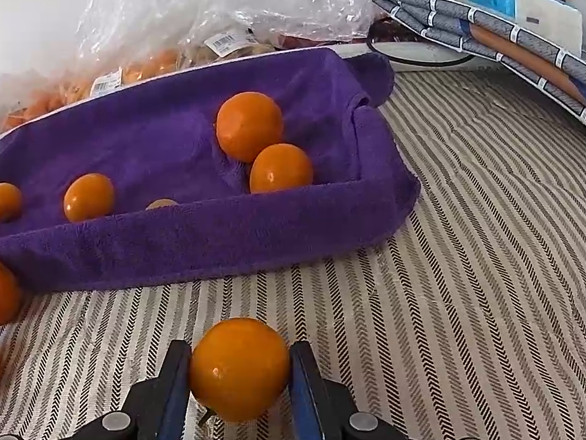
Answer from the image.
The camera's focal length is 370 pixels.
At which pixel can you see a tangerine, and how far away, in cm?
(x=239, y=369), 10.4 centimeters
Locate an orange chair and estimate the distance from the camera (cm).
not in the image
